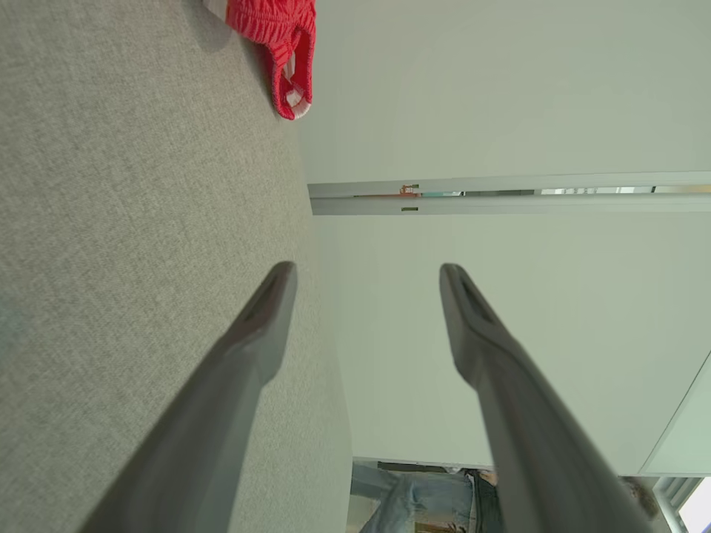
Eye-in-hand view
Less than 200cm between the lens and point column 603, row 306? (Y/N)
Y

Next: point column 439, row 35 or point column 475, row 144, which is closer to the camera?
Point column 439, row 35

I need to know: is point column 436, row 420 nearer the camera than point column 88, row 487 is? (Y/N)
N

